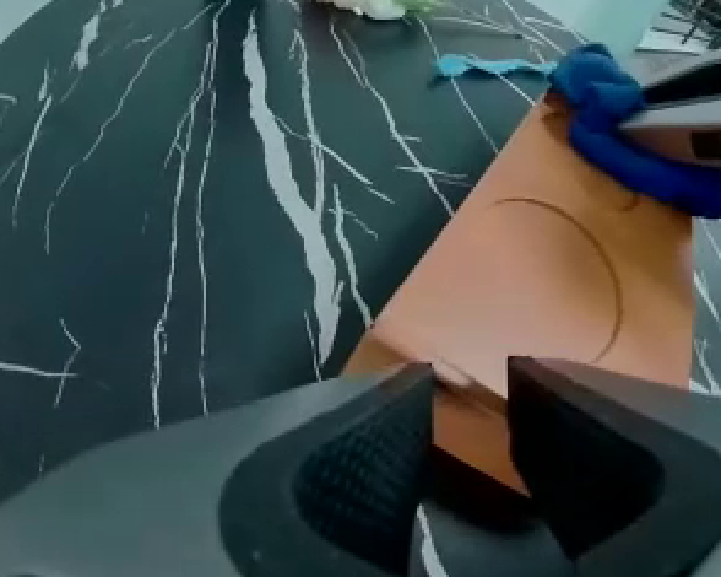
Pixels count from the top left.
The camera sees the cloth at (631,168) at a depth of 17.4 centimeters.
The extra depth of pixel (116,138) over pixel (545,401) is 12.7 centimeters.
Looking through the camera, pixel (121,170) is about 21.5 centimeters away.
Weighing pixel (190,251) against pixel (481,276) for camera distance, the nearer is pixel (481,276).
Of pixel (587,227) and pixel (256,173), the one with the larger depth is pixel (256,173).
